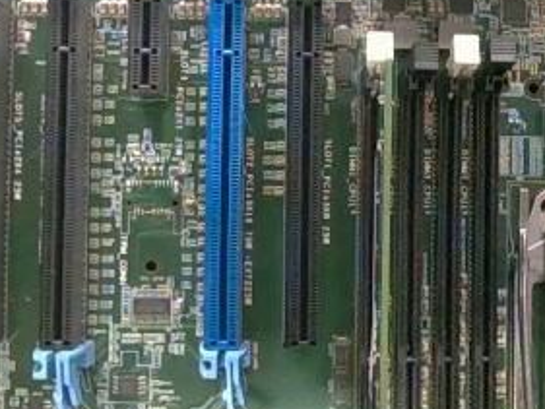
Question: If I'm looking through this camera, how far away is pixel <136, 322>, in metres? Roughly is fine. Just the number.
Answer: 0.21

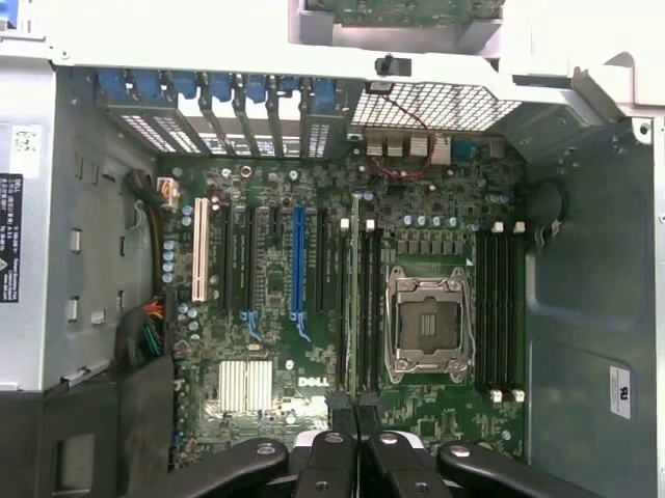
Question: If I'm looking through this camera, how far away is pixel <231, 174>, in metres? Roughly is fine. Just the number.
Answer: 0.36

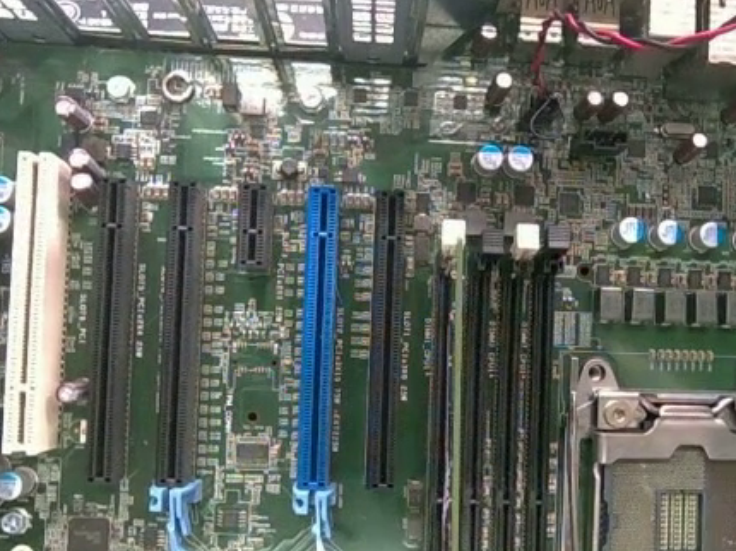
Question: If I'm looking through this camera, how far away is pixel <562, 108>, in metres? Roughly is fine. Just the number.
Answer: 0.22

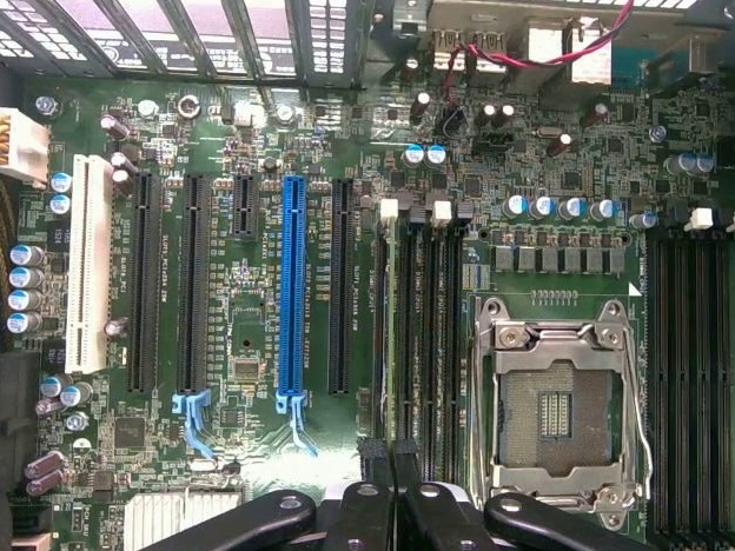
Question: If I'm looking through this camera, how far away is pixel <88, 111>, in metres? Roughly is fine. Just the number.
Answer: 0.20

